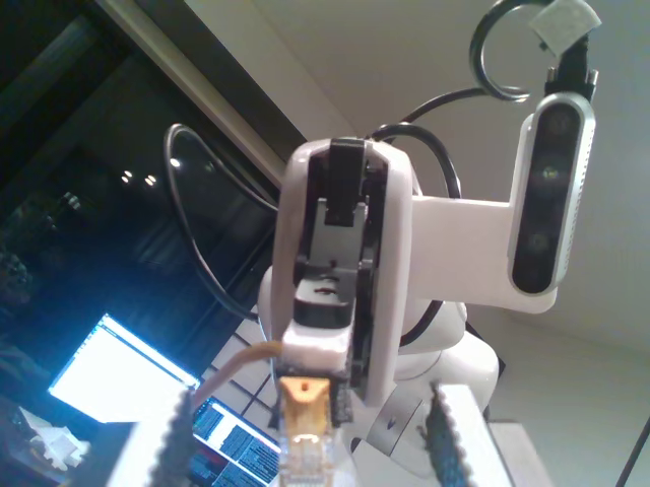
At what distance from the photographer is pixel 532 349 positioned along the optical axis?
3.16 m

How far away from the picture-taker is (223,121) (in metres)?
2.54

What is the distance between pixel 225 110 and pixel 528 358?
191.0 centimetres

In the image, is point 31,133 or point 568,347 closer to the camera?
point 31,133

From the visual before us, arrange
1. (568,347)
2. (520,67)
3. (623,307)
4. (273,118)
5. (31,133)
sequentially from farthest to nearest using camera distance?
(568,347) > (623,307) > (273,118) > (31,133) > (520,67)

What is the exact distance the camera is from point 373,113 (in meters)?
2.52

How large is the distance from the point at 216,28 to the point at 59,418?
1.44m

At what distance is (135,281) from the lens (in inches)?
94.84

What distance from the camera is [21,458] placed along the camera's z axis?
59.06 inches

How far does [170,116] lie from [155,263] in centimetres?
59.4

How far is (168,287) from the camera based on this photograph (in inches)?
97.31

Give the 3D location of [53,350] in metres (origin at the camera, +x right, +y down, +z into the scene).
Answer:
(-0.955, 0.356, 2.186)

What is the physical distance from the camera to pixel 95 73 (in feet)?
7.72

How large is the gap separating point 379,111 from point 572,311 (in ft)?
4.46

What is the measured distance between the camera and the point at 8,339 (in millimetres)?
2146

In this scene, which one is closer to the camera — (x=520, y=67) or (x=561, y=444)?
(x=520, y=67)

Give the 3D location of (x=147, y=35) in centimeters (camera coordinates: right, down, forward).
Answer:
(-67.4, -80.8, 235.9)

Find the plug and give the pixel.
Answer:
(305, 446)
